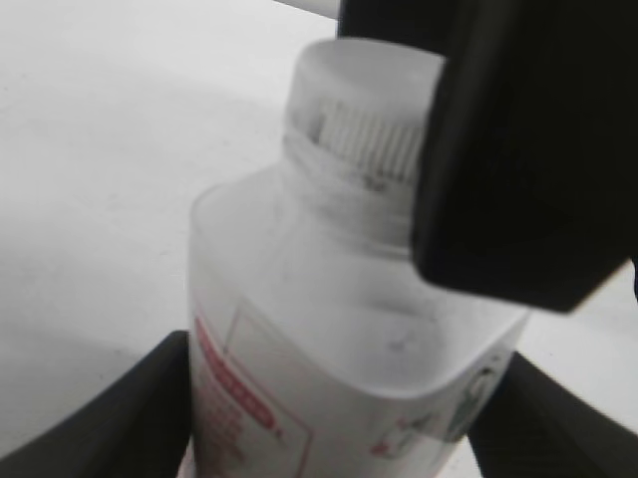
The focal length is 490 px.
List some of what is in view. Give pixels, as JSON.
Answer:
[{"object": "bottle", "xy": [319, 340]}]

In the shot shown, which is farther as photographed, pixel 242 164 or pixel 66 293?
pixel 242 164

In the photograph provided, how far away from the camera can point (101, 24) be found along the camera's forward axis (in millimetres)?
390

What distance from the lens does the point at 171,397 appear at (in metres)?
0.10

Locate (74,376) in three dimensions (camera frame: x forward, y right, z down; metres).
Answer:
(0.154, -0.076, 0.048)

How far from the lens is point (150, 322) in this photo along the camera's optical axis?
0.18m

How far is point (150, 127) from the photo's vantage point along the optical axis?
0.29m

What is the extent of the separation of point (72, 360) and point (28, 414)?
21mm

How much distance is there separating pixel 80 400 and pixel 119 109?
195mm

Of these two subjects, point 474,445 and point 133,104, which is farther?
point 133,104

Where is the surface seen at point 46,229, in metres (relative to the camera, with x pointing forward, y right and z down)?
(0.200, -0.110, 0.003)

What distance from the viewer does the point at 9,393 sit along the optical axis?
0.14 metres

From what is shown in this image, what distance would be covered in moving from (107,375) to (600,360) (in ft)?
0.71

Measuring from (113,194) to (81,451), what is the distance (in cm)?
17.5

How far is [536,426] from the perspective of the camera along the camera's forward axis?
0.08 metres

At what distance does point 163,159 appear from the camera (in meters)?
0.27

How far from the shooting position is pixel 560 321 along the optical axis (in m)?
0.25

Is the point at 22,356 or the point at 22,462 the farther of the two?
the point at 22,356
